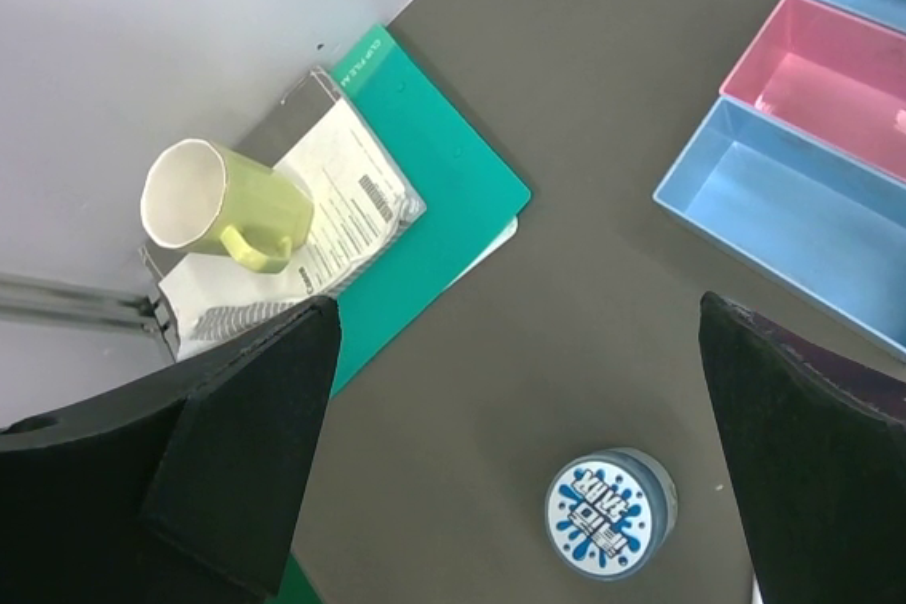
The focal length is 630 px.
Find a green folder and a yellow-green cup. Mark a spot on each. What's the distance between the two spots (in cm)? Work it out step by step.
Green folder: pixel (473, 195), depth ≈ 49.4 cm
Yellow-green cup: pixel (224, 187), depth ≈ 44.0 cm
Difference across the image ≈ 17.3 cm
Depth difference = 49.4 - 44.0 = 5.4 cm
Distance = sqrt(difference across the image^2 + depth difference^2) = sqrt(17.3^2 + 5.4^2) = 18.1 cm
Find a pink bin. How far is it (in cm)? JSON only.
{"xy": [903, 104], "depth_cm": 39.2}
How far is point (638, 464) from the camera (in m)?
0.355
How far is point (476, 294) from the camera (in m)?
0.479
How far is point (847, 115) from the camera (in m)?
0.404
